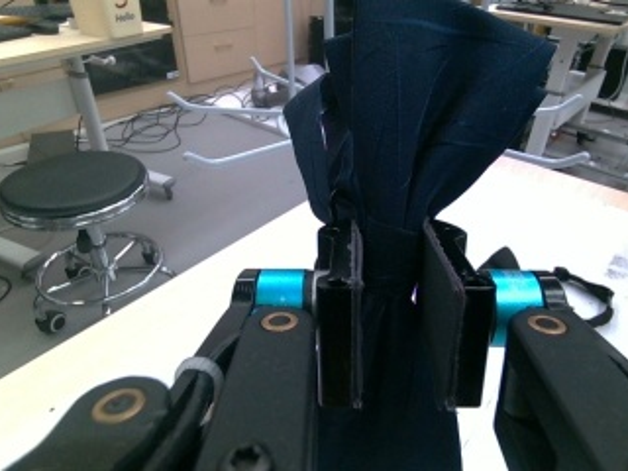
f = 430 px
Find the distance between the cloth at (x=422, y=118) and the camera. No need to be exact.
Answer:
0.09 m.
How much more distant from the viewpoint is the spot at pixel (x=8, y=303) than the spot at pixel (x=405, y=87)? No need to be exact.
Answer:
1.21 m.
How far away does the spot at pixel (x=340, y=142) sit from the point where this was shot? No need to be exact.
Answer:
0.10 m.
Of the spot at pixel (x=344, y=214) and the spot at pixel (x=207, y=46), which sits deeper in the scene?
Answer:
The spot at pixel (x=207, y=46).
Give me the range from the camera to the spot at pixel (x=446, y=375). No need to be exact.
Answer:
0.08 m.
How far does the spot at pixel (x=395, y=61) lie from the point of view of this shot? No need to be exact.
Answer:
0.09 m.
